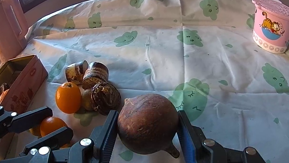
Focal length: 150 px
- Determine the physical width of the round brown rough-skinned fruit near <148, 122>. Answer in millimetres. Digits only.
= 42
